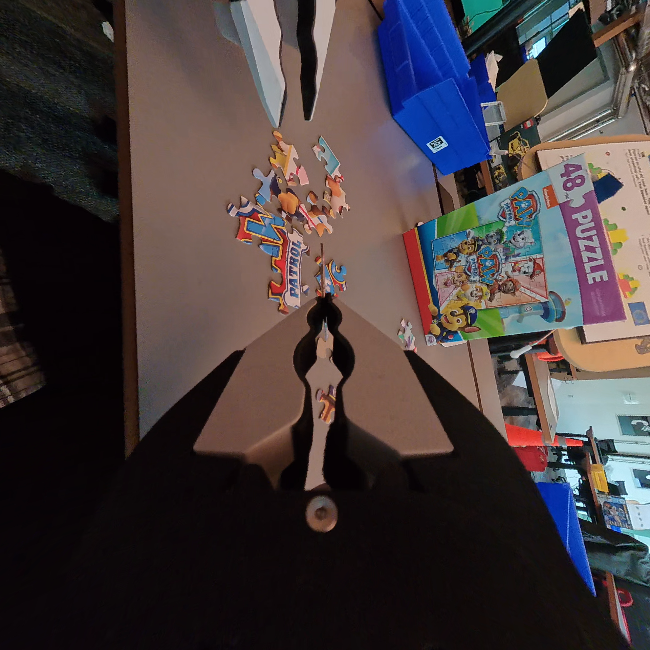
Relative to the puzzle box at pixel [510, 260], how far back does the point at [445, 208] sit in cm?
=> 29.8
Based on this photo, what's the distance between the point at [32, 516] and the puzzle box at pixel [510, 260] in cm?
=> 48.3
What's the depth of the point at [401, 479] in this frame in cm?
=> 5.8
